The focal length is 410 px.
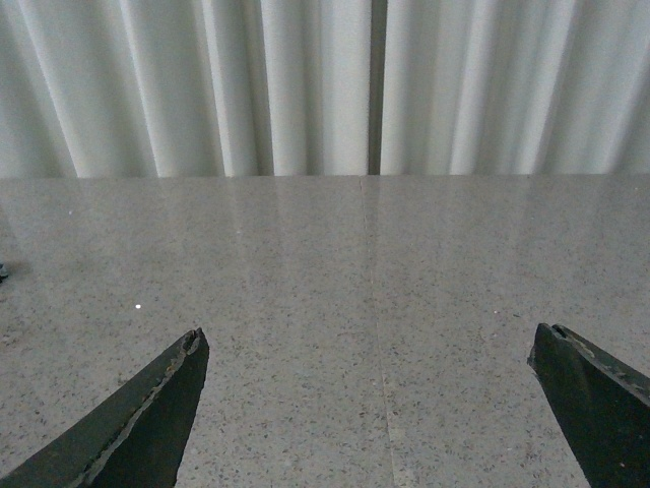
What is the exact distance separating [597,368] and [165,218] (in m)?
0.538

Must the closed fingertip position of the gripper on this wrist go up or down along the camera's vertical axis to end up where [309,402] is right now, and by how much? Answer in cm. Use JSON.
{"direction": "down", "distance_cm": 8.4}

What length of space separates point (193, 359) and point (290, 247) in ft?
1.240

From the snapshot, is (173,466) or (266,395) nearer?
(173,466)

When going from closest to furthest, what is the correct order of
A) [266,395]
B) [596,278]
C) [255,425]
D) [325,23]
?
[255,425], [266,395], [596,278], [325,23]

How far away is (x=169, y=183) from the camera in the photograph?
2.123 ft

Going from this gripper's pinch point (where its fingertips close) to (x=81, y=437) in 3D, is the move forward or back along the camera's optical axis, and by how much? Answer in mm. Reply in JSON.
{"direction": "back", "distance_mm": 36}

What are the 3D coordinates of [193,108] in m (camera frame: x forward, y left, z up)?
(0.667, 0.218, 0.233)

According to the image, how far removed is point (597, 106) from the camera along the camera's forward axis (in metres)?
0.645

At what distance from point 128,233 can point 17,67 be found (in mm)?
388

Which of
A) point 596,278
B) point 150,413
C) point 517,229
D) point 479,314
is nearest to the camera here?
point 150,413

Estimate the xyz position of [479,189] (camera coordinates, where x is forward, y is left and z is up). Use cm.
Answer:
(61.4, -23.5, 9.0)

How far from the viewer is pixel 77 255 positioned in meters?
0.458

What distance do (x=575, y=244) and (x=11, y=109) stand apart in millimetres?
858

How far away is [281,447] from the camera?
25.1 centimetres

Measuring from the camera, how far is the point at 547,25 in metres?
0.581

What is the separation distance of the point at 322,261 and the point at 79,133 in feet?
1.639

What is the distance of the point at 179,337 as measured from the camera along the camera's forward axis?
0.337m

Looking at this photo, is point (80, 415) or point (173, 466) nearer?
point (173, 466)

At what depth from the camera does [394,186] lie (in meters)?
0.630

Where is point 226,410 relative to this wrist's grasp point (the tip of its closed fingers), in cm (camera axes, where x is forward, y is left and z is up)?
(17.4, 7.5, -8.7)

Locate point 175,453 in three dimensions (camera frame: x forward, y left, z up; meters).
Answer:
(0.083, 0.031, -0.043)

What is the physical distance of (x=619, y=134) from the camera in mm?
649

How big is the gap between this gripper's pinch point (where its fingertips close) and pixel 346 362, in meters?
0.222

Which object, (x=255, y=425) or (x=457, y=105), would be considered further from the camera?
(x=457, y=105)

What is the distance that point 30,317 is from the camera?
36.1cm

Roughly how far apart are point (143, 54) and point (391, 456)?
0.621 m
